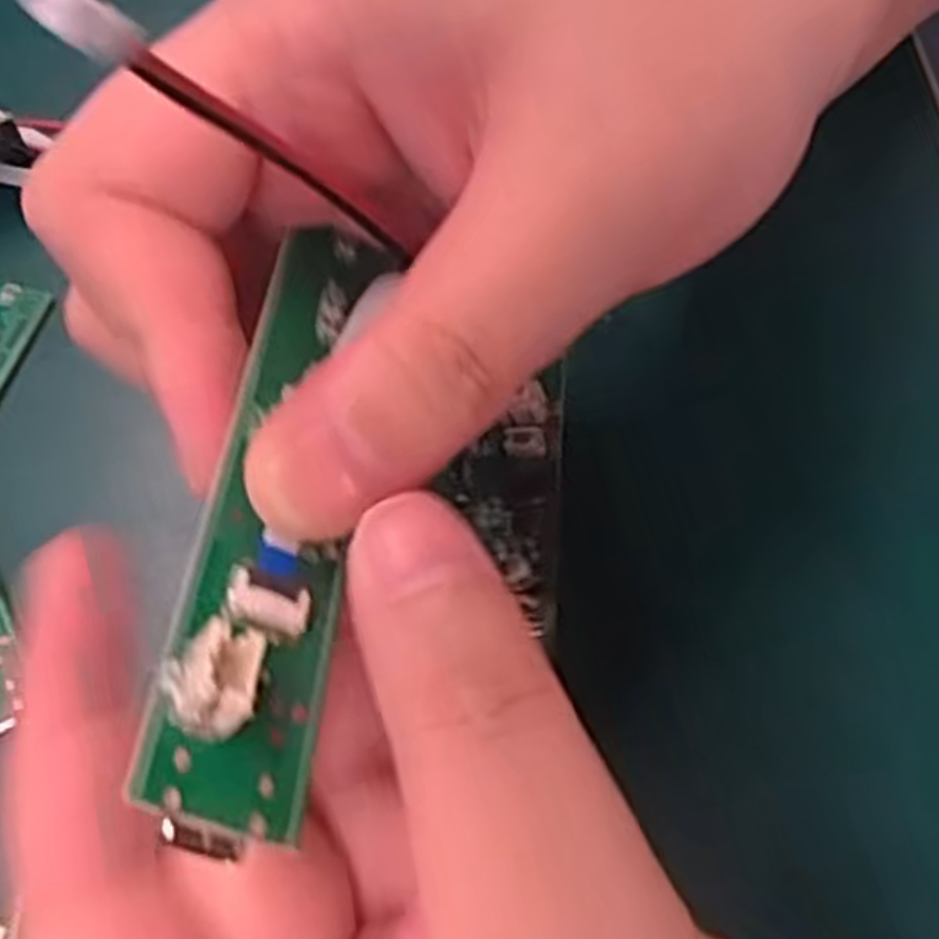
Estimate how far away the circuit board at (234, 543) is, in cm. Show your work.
Edge pixels: (353, 235), (199, 852)
Real size: about 7.4 cm
Apparent size = sqrt((353 - 199)^2 + (852 - 235)^2) = 636 px
Focal length: about 1140 px
Depth = focal length * real size / apparent size = 1140 * 7.4 / 636 = 13.3 cm
